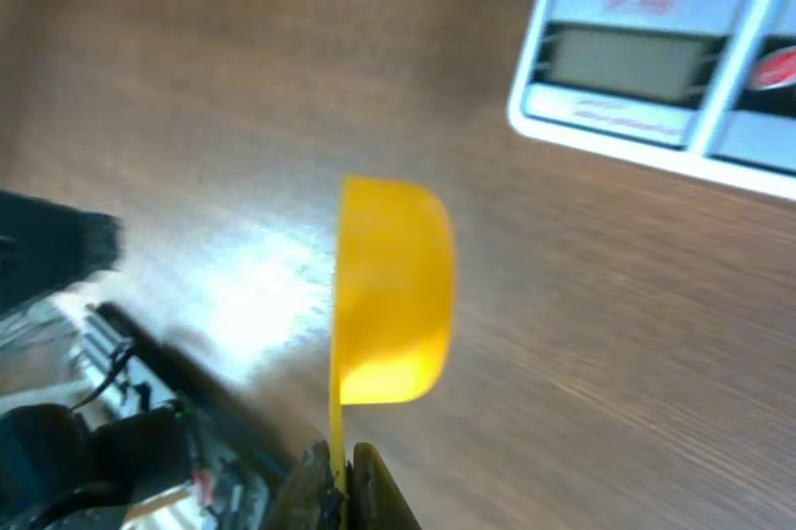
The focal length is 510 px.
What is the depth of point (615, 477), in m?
0.227
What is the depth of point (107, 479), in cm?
32.0
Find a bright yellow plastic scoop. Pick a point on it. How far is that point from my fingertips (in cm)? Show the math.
Where the fingertips would meet: at (346, 467), depth ≈ 9.5 cm
Bright yellow plastic scoop: at (394, 279), depth ≈ 11.8 cm
Forward = object depth − fingertip depth = 11.8 − 9.5 = 2.3 cm
Right of the fingertips ≈ 1.1 cm
Down from the fingertips ≈ -3.5 cm
Distance = √(forward² + right² + down²) = √(2.3² + 1.1² + (-3.5)²) = 4.3 cm
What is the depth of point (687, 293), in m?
0.202
